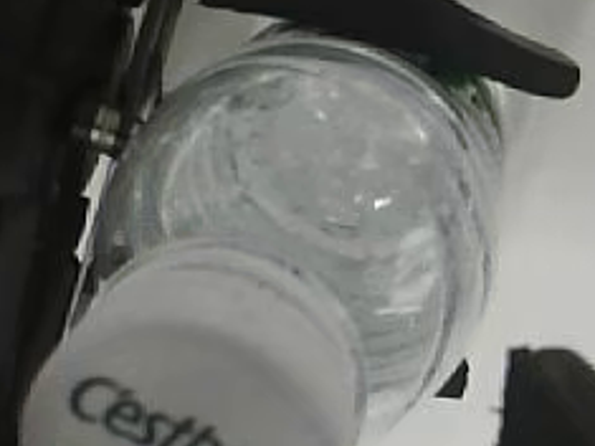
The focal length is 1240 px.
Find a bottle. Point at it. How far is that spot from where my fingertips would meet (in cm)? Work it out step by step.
Where the fingertips would meet: pixel (252, 444), depth ~ 12.1 cm
Bottle: pixel (244, 312), depth ~ 11.3 cm
Forward = object depth - fingertip depth = 11.3 - 12.1 = -0.8 cm
Right of the fingertips ~ -0.1 cm
Down from the fingertips ~ -1.4 cm
Total distance = sqrt(forward**2 + right**2 + down**2) = sqrt((-0.8)**2 + (-0.1)**2 + (-1.4)**2) = 1.6 cm
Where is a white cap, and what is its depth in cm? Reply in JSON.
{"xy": [193, 414], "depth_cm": 11.0}
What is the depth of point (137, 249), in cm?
16.8
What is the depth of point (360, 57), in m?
0.179
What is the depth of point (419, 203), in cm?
16.0
